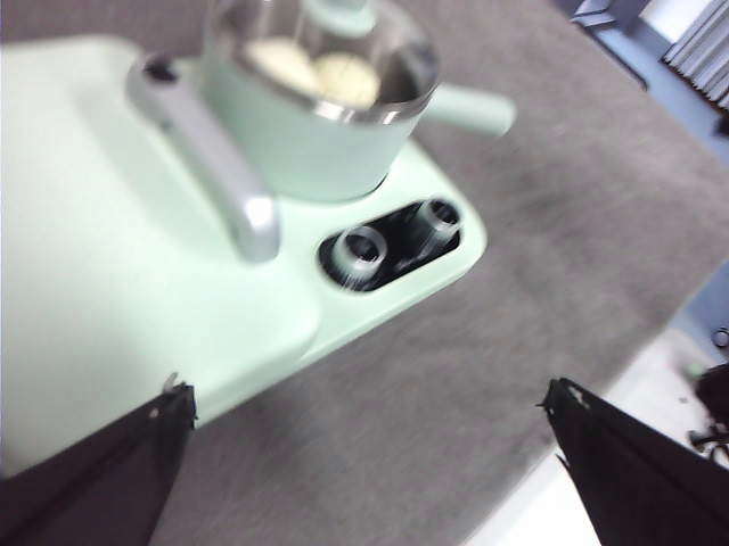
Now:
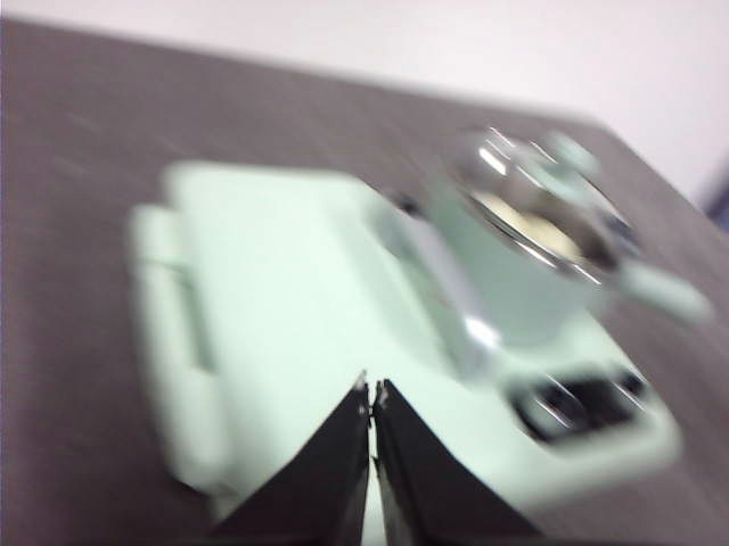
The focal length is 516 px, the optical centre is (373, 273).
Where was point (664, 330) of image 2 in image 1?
[498, 141]
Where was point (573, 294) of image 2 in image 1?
[369, 142]
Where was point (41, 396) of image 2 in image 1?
out of view
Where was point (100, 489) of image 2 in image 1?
out of view
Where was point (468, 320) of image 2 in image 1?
[245, 201]
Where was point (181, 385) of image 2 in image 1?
out of view
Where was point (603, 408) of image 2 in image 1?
[419, 245]
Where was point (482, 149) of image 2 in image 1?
out of view
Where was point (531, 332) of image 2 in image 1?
[340, 187]
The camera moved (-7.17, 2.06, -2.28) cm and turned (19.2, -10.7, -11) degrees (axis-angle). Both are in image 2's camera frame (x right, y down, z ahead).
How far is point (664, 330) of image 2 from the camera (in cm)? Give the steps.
Same point in image 1: (498, 141)
Lens distortion: small
Corrected for the turn = (498, 141) rotated by (-19.2, 10.7, 11) degrees = (610, 350)
Shift in x = 610 − 664 = -54 px
Pixels from centre = 610 − 373 = 237 px
Depth = (focal length × move right − pixels from centre × move ahead) / shift = (516 × (-7.17) − 237 × (-2.28)) / (-54) = (-3699.72 − (-540.36)) / (-54) = -3159.36 / (-54) = 58.5 cm
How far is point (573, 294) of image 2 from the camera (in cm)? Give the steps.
Same point in image 1: (369, 142)
Lens distortion: small
Corrected for the turn = (369, 142) rotated by (-19.2, 10.7, 11) degrees = (474, 327)
Shift in x = 474 − 573 = -99 px
Pixels from centre = 474 − 373 = 101 px
Depth = (focal length × move right − pixels from centre × move ahead) / shift = (516 × (-7.17) − 101 × (-2.28)) / (-99) = (-3699.72 − (-230.28)) / (-99) = -3469.44 / (-99) = 35.0 cm
